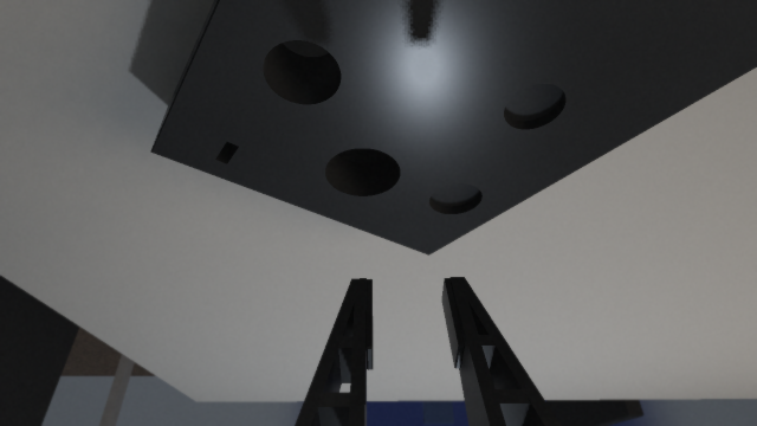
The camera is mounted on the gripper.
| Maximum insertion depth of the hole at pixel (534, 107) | 4 millimetres |
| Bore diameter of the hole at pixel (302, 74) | 24 millimetres |
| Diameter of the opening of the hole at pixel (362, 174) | 30 millimetres |
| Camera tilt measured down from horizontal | 34° |
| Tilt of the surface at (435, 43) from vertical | 90° |
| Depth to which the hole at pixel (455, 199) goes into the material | 5 millimetres |
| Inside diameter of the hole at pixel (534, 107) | 20 millimetres |
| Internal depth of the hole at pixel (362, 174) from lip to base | 19 millimetres |
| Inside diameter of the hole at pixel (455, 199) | 23 millimetres |
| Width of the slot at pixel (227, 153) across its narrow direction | 5 millimetres |
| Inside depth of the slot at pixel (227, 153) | 8 millimetres |
